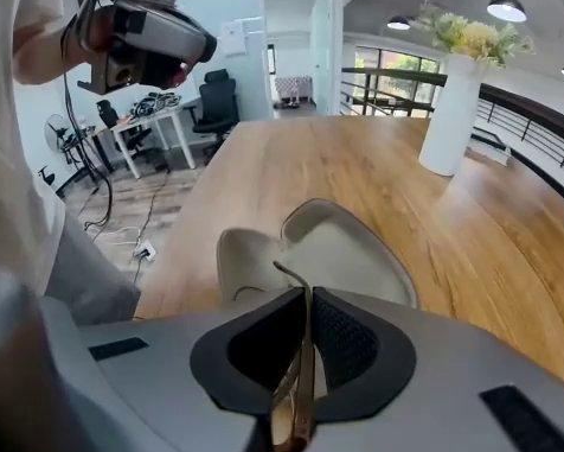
The distance between the lens and the spot at 196,103 is 202 cm.
Looking through the camera, the spot at 283,275 is about 17 cm away.
The Euclidean distance from the spot at 312,139 to the spot at 283,275 measures 41 cm.
The spot at 392,235 lies at roughly 21 cm from the camera.
In this image, the depth of the spot at 414,286 is roughly 16 cm.
